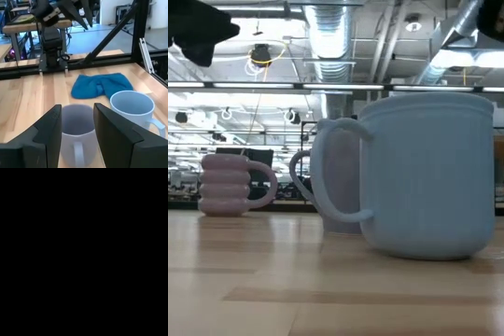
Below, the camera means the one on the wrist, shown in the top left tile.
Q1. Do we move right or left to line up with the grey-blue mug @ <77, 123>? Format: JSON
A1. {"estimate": "right"}

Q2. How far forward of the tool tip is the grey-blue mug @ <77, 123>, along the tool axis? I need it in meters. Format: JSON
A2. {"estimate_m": 0.202}

